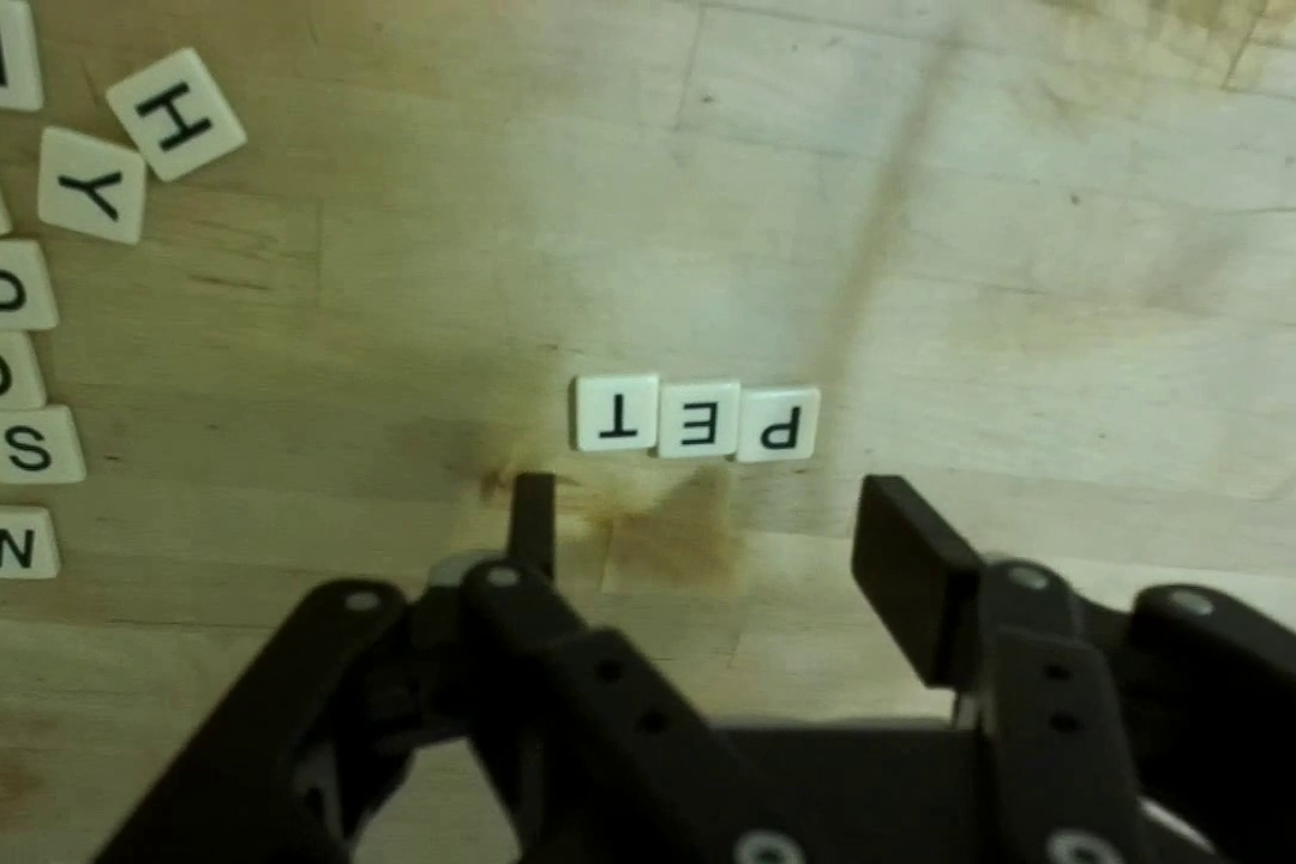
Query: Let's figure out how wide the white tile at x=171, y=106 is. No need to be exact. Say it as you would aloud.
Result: Two centimetres
